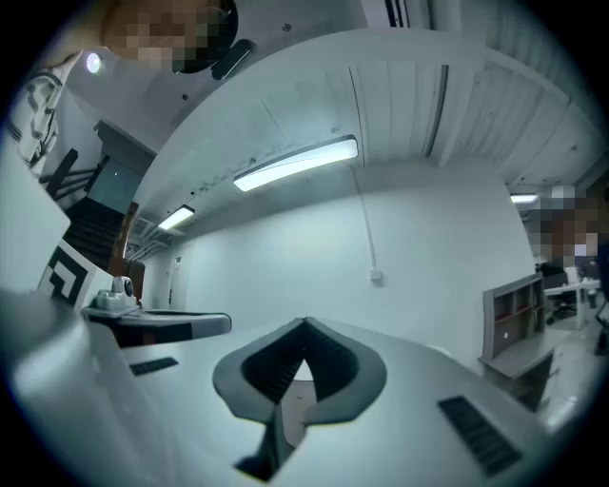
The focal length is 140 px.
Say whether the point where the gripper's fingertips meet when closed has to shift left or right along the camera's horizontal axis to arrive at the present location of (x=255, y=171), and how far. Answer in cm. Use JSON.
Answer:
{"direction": "left", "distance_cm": 42.2}

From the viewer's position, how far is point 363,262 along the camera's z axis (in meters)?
1.201

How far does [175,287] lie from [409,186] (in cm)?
408.2

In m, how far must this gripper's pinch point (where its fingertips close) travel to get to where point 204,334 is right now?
0.094

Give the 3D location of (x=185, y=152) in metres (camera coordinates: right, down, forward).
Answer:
(-1.307, -1.013, 1.128)

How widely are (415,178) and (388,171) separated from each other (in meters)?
0.296

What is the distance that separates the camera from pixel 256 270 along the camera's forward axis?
1.589m

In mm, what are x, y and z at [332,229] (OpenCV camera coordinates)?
(273, -156, 1398)

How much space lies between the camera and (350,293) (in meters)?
1.161

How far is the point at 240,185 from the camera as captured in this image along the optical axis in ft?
4.201

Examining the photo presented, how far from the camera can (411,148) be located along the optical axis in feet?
3.886

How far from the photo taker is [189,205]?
2052 mm

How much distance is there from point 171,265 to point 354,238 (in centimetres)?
374.7

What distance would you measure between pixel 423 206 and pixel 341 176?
0.942 metres

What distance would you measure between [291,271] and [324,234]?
493mm

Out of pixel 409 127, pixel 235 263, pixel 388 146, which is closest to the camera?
pixel 409 127

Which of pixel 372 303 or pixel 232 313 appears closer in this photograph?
pixel 372 303

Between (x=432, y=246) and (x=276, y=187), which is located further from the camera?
(x=276, y=187)

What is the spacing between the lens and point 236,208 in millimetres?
2093

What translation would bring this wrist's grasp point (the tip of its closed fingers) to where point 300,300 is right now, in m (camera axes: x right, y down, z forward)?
(-0.038, 0.463, 1.196)

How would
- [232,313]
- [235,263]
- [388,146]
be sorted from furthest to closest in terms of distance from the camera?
[235,263] > [232,313] > [388,146]

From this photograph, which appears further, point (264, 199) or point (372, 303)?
point (264, 199)

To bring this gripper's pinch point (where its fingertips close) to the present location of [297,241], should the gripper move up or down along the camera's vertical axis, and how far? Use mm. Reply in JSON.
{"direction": "up", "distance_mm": 98}

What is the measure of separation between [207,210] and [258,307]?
1.952 metres

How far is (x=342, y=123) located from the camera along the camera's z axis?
1.034 m

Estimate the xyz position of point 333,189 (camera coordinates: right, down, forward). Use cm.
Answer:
(31.9, -62.5, 153.1)

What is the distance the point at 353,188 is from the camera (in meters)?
1.443
